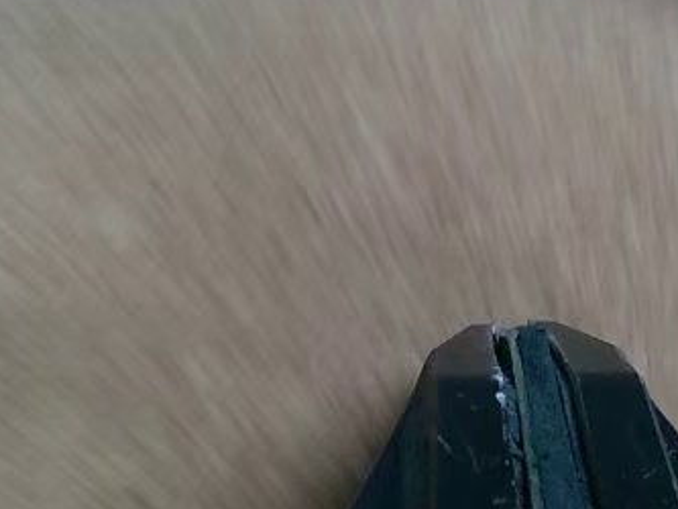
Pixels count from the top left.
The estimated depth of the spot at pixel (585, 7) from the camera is 15 cm.
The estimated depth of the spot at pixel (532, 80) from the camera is 14 cm.
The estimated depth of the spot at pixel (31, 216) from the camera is 13 cm.
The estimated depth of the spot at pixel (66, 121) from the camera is 14 cm.
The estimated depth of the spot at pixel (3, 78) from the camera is 15 cm.
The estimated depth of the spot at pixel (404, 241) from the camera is 13 cm.
